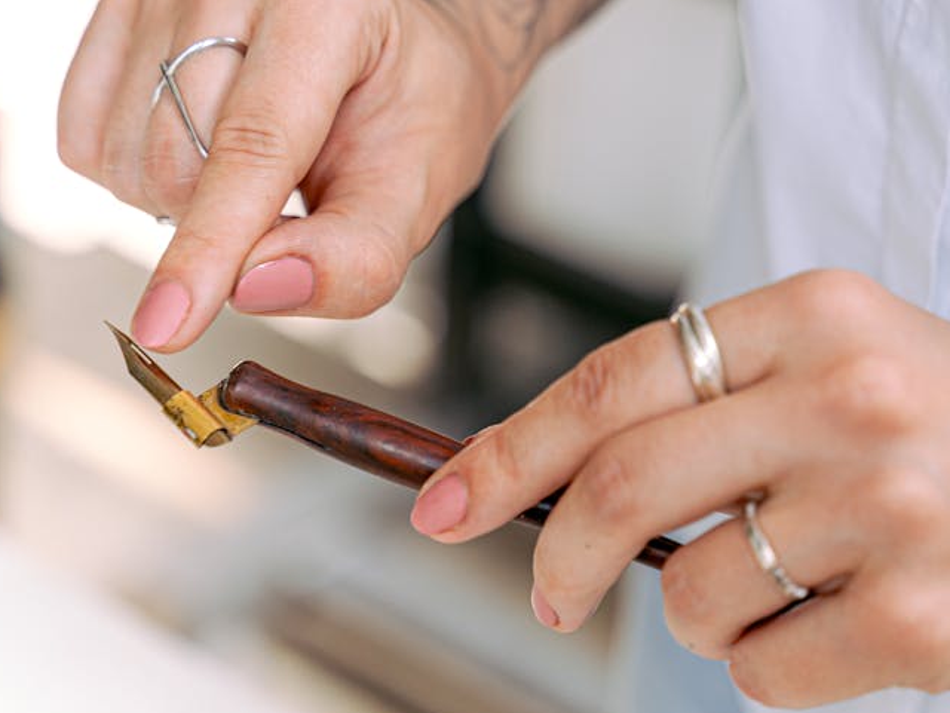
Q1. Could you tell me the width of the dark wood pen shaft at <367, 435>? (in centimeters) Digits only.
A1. 1.1

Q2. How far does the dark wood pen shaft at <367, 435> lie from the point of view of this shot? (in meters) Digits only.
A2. 0.468

